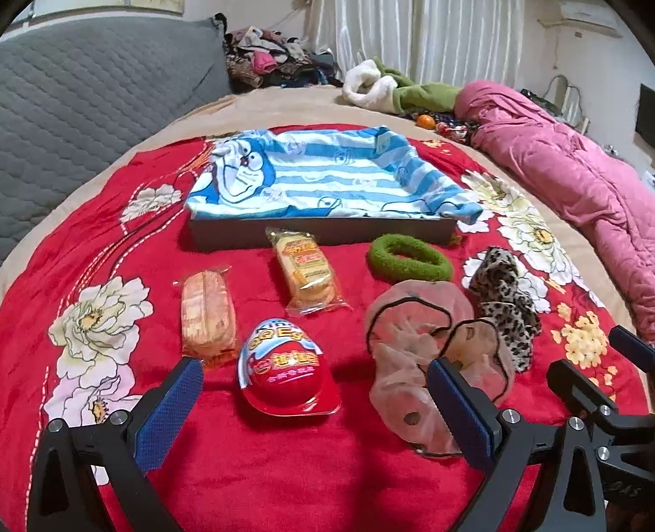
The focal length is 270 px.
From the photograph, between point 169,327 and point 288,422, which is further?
point 169,327

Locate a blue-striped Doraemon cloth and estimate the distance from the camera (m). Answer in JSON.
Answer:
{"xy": [322, 175], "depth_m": 0.400}

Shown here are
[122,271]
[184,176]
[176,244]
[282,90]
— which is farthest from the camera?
[282,90]

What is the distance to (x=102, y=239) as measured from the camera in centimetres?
25.6

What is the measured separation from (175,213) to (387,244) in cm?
27.0

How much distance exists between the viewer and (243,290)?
0.229 m

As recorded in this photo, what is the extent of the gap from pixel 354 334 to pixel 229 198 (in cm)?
25.4

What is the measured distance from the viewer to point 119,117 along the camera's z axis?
562 millimetres

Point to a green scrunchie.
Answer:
(411, 258)

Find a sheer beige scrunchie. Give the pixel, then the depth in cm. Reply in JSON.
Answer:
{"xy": [413, 344], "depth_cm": 13.7}

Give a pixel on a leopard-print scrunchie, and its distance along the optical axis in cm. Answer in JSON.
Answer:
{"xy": [506, 301], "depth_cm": 17.9}

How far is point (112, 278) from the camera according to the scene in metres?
0.217

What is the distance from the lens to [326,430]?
0.455 ft

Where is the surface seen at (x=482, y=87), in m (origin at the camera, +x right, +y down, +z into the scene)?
(0.514, -0.598, 0.630)

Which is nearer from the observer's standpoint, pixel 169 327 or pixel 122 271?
pixel 169 327

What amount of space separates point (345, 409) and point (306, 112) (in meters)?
0.894

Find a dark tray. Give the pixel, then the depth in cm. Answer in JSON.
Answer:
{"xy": [322, 234], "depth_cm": 27.8}

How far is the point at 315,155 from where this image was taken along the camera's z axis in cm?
43.3

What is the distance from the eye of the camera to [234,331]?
0.182 meters

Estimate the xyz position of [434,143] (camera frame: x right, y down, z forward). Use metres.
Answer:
(0.257, -0.295, 0.560)

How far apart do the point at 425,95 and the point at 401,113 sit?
126 millimetres

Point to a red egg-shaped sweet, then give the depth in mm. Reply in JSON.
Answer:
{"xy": [285, 370], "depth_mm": 132}

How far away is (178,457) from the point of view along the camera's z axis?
11.6 centimetres
